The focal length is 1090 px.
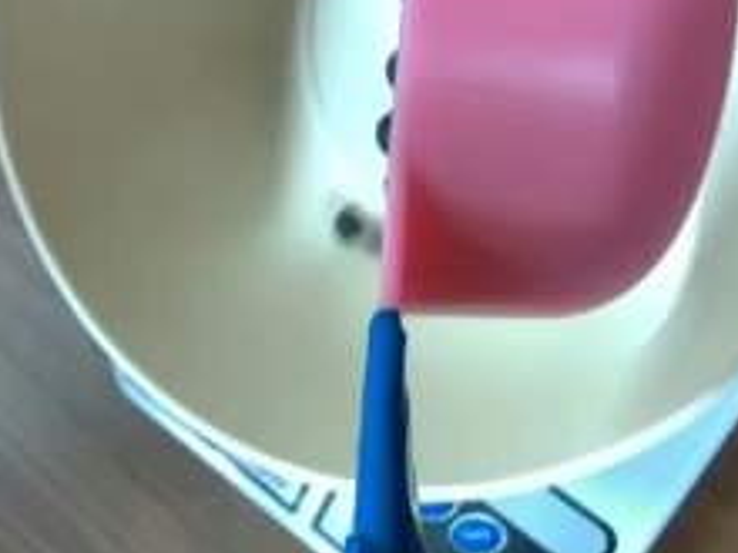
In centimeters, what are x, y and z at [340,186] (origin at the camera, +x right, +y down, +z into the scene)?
(-0.6, -2.1, 25.2)

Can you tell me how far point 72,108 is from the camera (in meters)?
0.222

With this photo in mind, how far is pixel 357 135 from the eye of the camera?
249 millimetres

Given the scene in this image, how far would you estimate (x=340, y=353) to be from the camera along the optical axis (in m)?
0.223

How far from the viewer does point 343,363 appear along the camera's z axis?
21.9cm

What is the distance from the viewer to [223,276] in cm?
23.0

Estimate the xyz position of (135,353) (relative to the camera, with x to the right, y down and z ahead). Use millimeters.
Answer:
(-44, 14, 206)

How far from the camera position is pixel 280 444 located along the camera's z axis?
0.632ft

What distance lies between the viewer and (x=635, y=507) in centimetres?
24.6

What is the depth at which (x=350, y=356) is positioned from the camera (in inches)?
8.74

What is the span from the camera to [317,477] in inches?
7.32

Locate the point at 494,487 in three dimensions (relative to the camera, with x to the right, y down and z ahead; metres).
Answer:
(0.020, 0.033, 0.170)
